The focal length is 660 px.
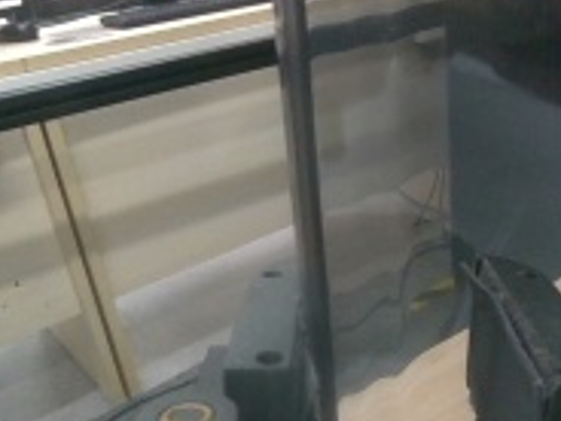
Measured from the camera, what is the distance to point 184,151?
1.38 m

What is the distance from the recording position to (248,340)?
8.1 cm

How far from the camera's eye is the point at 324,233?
88mm

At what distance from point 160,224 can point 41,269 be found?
25.1 centimetres

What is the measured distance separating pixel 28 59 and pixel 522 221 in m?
1.17

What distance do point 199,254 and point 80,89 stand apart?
651 millimetres

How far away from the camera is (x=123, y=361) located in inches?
56.31

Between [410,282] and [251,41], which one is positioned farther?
[251,41]

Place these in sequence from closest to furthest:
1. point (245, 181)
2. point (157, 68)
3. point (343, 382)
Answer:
point (343, 382) < point (157, 68) < point (245, 181)

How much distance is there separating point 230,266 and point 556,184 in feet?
5.86

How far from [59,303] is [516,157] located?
1.30 m

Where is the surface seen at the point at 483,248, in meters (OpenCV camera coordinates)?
(0.035, 0.007, 0.113)

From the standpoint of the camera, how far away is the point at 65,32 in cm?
139.1

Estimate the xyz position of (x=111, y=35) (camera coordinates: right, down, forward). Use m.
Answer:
(-0.309, -0.320, 1.285)

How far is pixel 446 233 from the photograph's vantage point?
104mm

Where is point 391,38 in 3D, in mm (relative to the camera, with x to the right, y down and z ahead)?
(15, -23, 89)

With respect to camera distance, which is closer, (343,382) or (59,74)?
(343,382)

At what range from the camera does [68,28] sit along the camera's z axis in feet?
4.64

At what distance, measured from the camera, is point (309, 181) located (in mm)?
86

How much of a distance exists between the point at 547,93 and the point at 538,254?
32mm

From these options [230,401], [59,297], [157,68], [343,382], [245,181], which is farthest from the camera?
[245,181]

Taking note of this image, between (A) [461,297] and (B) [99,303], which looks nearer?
(A) [461,297]

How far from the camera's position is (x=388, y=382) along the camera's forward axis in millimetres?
102
